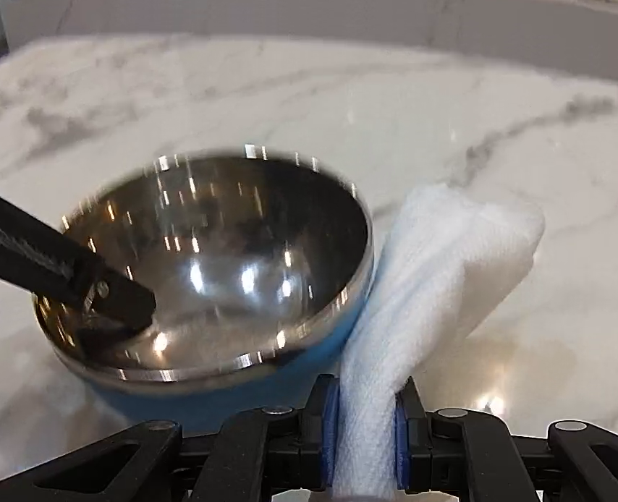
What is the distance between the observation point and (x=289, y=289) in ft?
0.69

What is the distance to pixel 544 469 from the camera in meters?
0.08

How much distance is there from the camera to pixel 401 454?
0.10m

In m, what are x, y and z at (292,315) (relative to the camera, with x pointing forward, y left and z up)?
(0.206, 0.006, -0.024)

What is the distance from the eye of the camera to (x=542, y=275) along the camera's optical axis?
0.864ft

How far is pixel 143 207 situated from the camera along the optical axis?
0.24m

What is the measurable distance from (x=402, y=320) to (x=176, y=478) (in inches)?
2.95

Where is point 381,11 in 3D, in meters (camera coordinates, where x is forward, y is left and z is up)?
(1.393, -0.188, 0.664)

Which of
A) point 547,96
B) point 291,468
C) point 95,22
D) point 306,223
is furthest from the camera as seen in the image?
point 95,22

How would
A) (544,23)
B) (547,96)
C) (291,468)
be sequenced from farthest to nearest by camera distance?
(544,23) > (547,96) > (291,468)

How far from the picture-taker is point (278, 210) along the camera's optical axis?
0.22m

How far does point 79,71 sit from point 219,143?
322mm

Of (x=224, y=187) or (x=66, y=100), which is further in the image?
(x=66, y=100)

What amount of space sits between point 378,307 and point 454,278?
23mm

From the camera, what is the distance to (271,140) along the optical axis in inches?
15.71

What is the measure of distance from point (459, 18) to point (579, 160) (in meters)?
1.12

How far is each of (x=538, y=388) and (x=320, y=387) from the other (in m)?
0.13

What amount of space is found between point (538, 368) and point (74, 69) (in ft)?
2.06

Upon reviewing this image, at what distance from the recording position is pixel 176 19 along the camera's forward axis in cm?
170.1

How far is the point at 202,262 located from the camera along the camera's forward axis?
231 mm

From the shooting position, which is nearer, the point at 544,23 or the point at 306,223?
the point at 306,223

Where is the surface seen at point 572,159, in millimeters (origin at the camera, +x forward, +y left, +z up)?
(353, -187, 67)

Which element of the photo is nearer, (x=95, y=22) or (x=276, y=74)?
(x=276, y=74)
